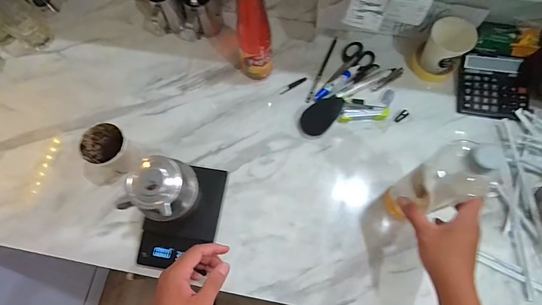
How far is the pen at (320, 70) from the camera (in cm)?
68.1
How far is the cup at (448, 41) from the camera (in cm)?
64.2
